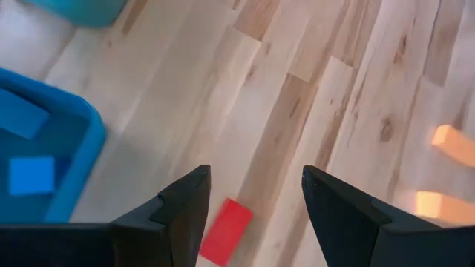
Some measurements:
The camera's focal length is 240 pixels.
Operator: Tell me how far the end effector's fingertips are from the red bar. Answer in centimetres. Number only.
Robot: 15.4
